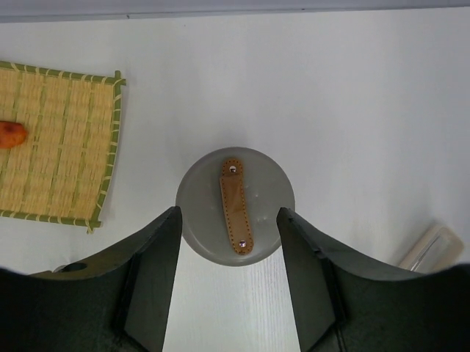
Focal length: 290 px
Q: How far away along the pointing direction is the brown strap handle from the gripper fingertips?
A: 2.3 in
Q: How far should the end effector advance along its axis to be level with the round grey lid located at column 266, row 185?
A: 3.1 in
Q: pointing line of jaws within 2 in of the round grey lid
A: no
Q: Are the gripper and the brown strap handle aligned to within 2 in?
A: no
